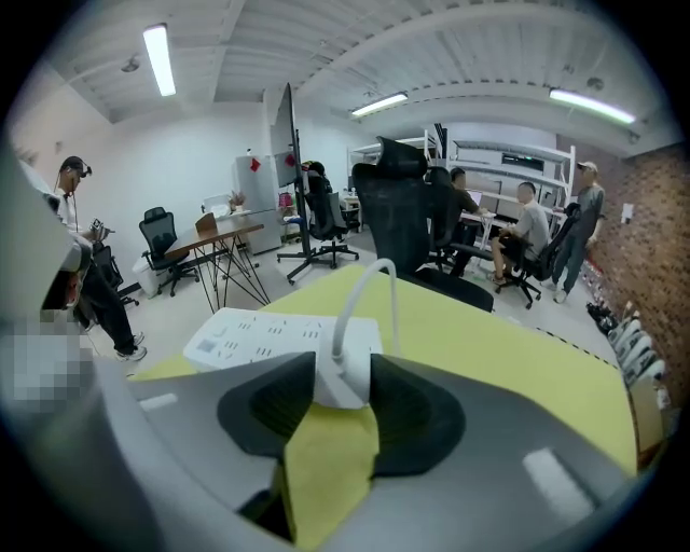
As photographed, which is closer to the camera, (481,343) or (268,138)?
(481,343)

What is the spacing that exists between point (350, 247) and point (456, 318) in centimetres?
243.1

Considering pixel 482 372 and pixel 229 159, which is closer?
pixel 482 372

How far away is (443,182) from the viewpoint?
3.918 feet

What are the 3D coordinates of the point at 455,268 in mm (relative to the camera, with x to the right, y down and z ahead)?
(631, -29, 822)

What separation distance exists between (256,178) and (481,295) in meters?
2.808

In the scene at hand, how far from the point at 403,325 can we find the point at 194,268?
2.981 metres

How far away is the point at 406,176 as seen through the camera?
67.8cm

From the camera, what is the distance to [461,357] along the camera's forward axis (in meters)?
0.157

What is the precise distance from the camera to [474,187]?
2.937 meters

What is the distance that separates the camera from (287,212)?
247.5 centimetres

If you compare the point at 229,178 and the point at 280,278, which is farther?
the point at 229,178

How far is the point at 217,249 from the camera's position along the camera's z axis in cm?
229.6

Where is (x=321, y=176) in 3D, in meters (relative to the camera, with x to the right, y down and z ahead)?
(-0.232, -1.012, 1.529)

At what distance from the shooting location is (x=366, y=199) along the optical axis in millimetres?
599

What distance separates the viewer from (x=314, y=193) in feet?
5.343

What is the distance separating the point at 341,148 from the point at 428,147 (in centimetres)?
191.6

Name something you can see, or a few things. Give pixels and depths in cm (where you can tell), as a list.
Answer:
- white power strip (253, 336): 15.8 cm
- white charger (343, 380)
- white cable (348, 303)
